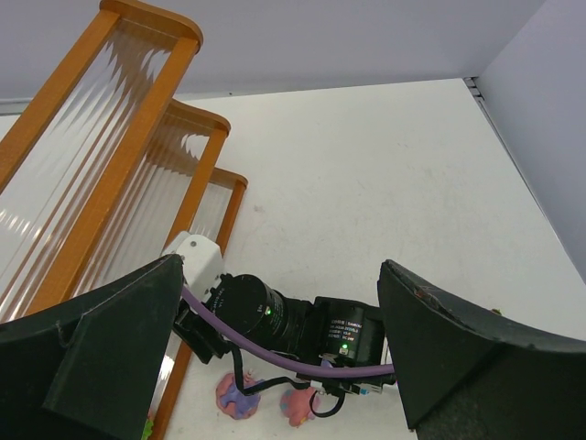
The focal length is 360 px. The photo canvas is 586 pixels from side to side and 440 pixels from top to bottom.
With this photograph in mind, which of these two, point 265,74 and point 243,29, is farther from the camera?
point 265,74

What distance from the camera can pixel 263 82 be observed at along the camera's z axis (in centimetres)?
78.2

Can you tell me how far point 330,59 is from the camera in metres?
0.771

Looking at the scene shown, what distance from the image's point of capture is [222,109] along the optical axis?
733mm

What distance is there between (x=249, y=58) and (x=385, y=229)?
0.432 metres

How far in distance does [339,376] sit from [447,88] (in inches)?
33.46

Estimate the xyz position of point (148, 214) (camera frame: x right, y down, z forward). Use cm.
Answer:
(-23.9, -1.5, 60.2)

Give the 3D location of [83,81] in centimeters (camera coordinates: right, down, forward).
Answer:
(-22.3, -15.4, 38.3)

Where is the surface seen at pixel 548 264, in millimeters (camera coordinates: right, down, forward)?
(537, 84, 744)

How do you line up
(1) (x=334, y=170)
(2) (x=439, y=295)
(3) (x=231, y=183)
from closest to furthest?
(2) (x=439, y=295), (3) (x=231, y=183), (1) (x=334, y=170)

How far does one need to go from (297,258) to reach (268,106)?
340 mm

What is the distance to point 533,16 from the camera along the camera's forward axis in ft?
2.656

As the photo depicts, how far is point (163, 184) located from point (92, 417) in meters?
0.584

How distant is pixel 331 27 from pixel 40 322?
74.9 centimetres

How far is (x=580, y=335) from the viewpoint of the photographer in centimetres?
68.8

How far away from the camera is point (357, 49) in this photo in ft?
2.513

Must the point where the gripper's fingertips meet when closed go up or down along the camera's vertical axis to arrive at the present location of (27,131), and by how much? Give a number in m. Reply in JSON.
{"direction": "up", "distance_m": 0.103}

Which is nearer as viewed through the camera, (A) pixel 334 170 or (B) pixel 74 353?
(B) pixel 74 353

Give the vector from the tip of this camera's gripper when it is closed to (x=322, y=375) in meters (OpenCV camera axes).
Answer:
(0.031, 0.109, 0.151)

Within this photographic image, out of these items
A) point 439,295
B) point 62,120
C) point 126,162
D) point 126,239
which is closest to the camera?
point 439,295

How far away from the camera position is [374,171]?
0.746 metres

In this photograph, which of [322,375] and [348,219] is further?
[348,219]

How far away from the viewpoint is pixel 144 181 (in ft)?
2.039

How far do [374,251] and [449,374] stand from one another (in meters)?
0.599

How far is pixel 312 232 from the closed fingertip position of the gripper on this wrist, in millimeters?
511

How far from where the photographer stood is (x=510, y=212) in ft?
2.563

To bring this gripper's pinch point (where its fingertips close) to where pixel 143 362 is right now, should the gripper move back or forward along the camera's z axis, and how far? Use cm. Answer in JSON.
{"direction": "back", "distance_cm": 3.7}
